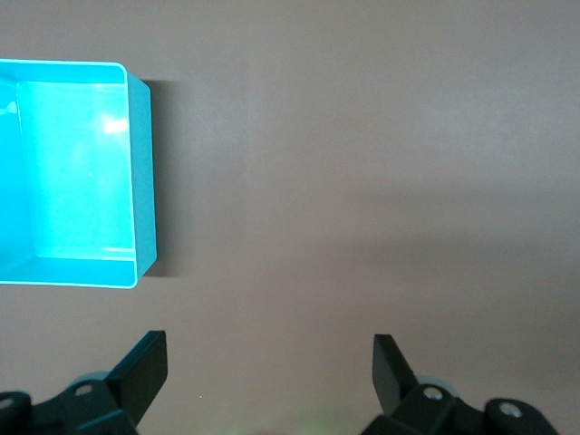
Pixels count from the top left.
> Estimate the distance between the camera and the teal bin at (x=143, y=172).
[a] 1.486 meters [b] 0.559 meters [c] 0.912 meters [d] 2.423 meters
b
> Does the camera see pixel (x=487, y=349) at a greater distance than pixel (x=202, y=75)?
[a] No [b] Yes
b
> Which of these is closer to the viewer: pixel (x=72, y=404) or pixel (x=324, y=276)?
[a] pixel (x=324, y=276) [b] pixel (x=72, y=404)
b
